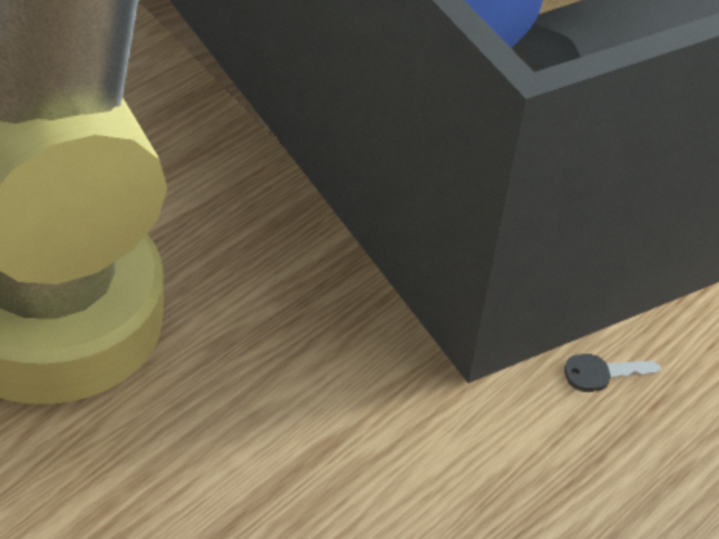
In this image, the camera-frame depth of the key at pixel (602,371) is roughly 78.3 centimeters.
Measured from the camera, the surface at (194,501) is 71.7 centimeters away.
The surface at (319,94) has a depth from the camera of 81.7 centimeters.
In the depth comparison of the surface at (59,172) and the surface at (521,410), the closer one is the surface at (59,172).
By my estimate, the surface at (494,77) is 66.9 centimeters from the camera.
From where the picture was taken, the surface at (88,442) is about 73.3 centimeters away.
